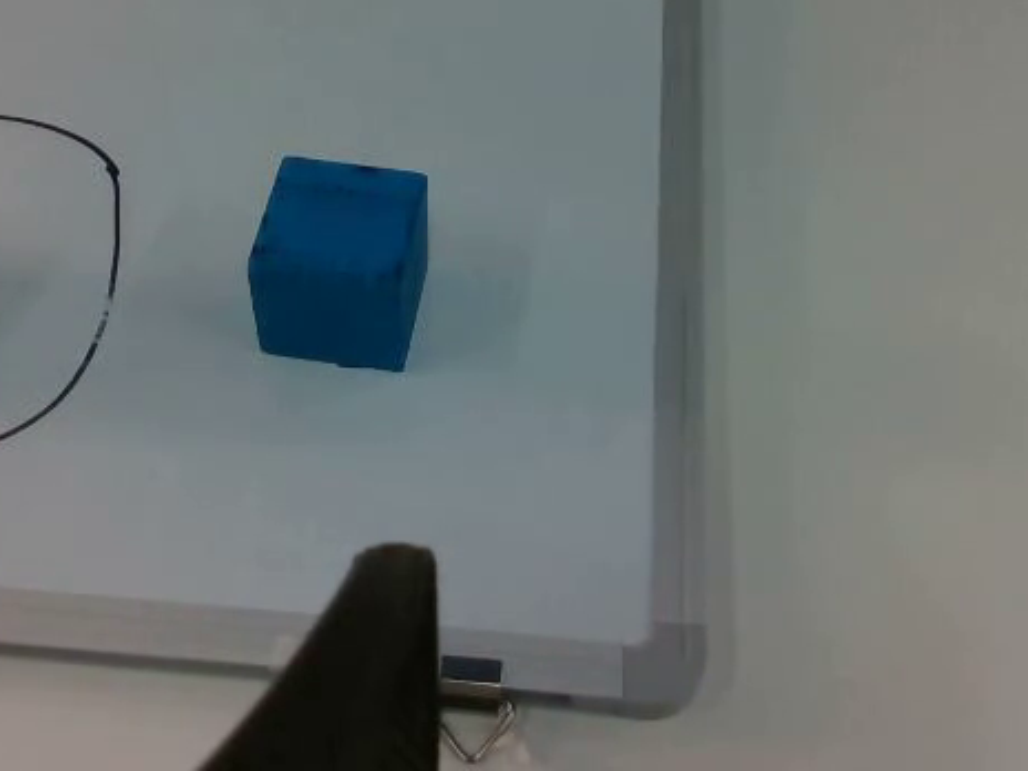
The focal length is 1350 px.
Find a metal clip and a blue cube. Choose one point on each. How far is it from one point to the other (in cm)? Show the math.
Metal clip: pixel (481, 727), depth ≈ 38.1 cm
Blue cube: pixel (340, 266), depth ≈ 41.7 cm
Gap in the image plane ≈ 13.7 cm
Depth gap = 41.7 - 38.1 = 3.6 cm
Distance = sqrt(gap in the image plane^2 + depth gap^2) = sqrt(13.7^2 + 3.6^2) = 14.2 cm
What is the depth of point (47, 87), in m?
0.542
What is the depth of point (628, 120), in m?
0.530
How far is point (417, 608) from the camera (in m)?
0.103
